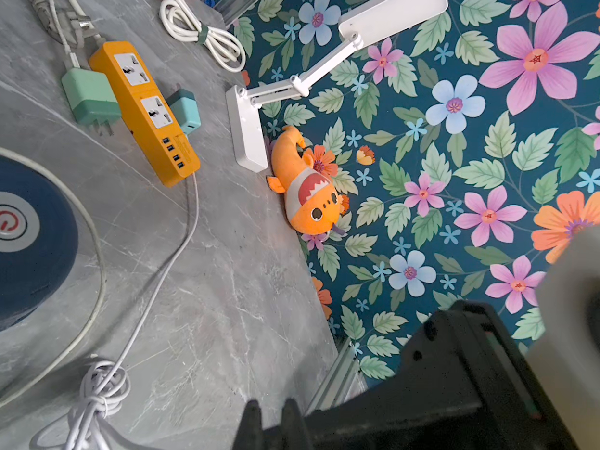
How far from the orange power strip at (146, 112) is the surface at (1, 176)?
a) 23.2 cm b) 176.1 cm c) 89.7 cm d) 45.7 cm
a)
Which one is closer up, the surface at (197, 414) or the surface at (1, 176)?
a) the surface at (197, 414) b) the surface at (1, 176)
b)
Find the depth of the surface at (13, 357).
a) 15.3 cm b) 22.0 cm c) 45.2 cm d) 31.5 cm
b)
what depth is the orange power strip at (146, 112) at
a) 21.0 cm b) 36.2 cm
b)
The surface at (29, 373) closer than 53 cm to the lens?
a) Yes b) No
a)
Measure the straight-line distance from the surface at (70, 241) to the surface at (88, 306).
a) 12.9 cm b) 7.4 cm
a)
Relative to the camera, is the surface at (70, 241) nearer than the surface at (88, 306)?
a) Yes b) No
a)
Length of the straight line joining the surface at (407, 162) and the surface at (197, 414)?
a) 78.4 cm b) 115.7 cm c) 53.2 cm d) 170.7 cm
c)
